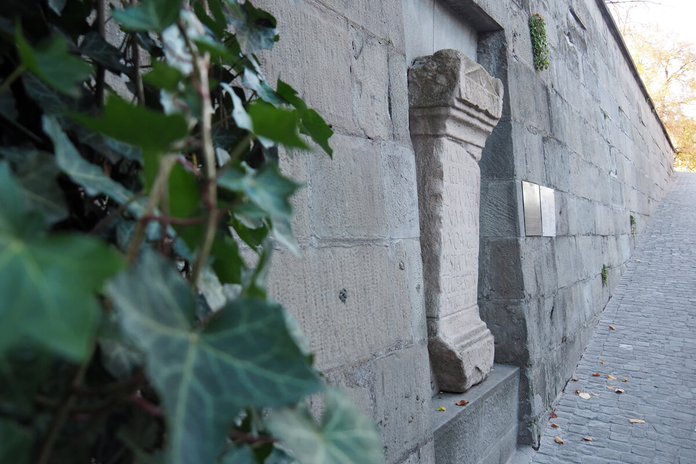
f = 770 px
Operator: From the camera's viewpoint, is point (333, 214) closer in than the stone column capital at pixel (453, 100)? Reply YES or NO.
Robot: YES
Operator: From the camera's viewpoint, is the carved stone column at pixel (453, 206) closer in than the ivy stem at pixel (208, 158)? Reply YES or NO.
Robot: NO
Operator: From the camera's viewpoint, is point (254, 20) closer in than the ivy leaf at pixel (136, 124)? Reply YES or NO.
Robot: NO
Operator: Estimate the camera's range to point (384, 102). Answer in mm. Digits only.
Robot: 2104
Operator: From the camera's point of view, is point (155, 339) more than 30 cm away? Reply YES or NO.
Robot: YES
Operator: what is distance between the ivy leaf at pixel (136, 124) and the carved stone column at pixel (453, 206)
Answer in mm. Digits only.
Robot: 2260
